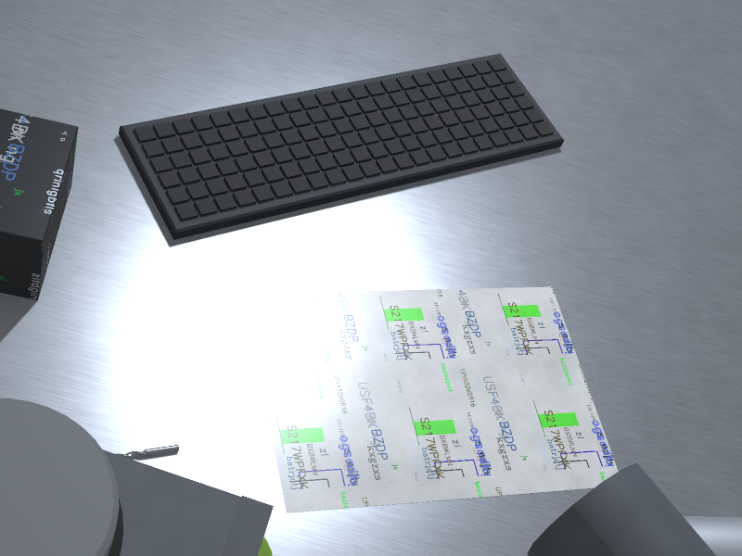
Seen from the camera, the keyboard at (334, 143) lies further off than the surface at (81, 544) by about 0.82 metres.
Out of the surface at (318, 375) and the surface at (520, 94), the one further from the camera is the surface at (520, 94).
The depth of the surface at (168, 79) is 1.25 metres.
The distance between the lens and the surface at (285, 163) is 1.20 metres.
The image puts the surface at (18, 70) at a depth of 1.21 metres.
